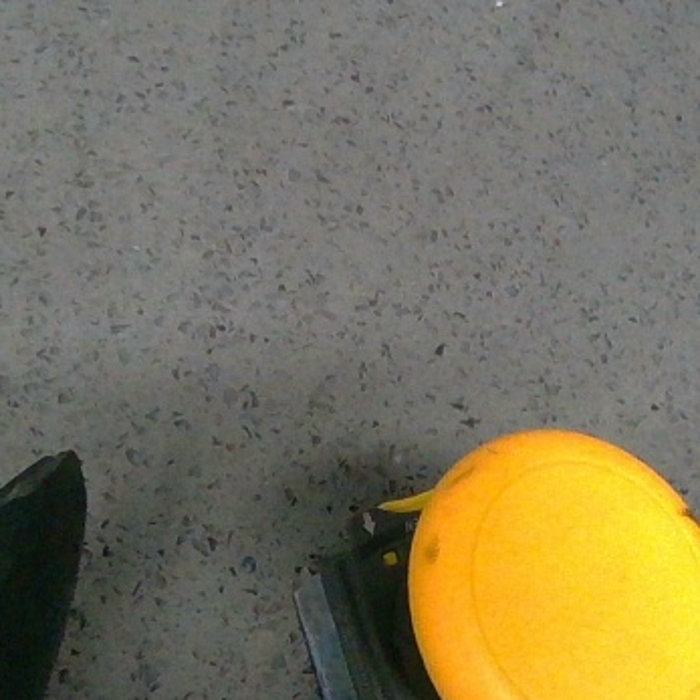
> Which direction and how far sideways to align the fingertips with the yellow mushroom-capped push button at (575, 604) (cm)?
1.5 centimetres to the right.
